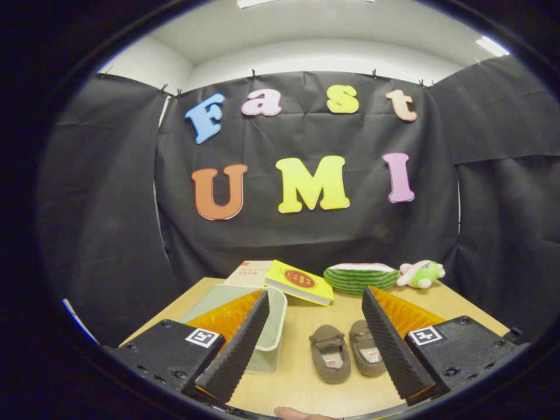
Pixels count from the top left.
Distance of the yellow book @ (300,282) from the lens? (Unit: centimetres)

About 65.5 centimetres from the camera.

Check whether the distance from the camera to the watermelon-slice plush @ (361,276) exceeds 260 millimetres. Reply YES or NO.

YES

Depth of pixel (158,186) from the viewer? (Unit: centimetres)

Roughly 101.6 centimetres from the viewpoint.

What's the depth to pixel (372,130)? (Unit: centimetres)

Around 84.6 centimetres.

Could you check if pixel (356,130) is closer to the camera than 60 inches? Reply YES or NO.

YES

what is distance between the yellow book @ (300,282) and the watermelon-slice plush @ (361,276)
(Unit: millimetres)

They're about 226 millimetres apart.

